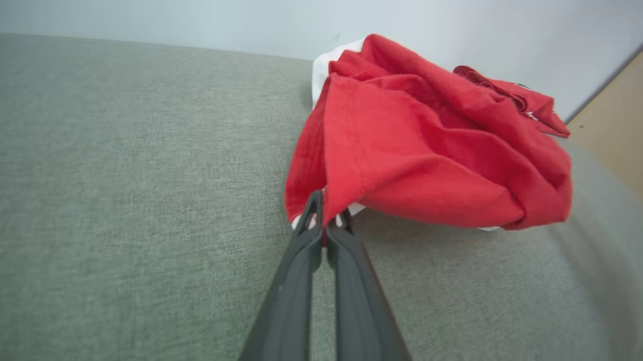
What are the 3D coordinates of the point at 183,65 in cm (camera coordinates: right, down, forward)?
(-13.6, -10.7, 24.5)

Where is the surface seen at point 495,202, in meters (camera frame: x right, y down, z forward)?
(0.093, 0.016, 0.126)

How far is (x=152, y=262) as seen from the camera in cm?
11.9

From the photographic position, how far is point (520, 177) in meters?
0.134

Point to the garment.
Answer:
(417,155)

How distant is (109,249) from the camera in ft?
0.382

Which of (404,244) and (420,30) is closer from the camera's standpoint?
(404,244)

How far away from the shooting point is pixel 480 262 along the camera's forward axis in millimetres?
182

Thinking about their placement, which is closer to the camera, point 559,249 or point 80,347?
point 80,347

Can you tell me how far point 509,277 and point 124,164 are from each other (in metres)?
0.281

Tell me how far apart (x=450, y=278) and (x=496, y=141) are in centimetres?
9.6

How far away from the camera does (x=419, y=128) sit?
167 millimetres

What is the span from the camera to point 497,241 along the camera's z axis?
0.202m

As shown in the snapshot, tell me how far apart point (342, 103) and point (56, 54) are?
0.268 meters

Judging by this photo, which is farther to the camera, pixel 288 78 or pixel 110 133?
pixel 288 78

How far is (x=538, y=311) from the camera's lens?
0.561 ft

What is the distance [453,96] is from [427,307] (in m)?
0.143

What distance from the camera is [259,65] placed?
293mm
